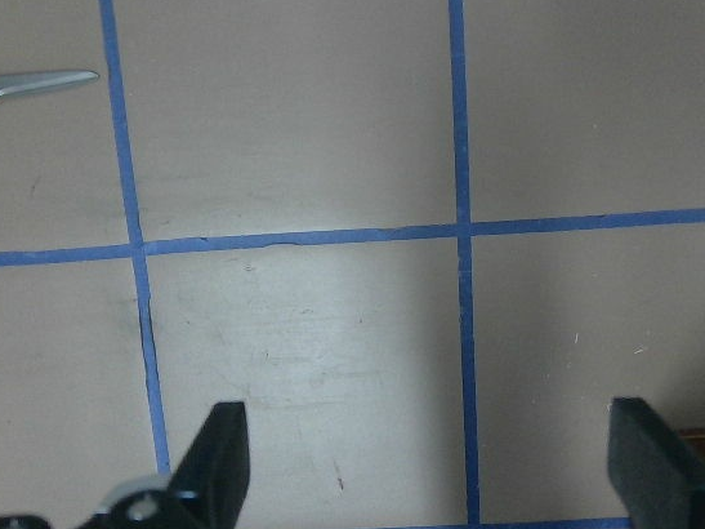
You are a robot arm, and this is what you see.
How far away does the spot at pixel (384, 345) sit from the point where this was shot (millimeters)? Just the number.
451
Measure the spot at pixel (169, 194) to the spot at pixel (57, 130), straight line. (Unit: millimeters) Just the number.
91
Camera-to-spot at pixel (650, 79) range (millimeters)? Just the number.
404
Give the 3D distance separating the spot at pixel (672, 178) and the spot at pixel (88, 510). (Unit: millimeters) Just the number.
512
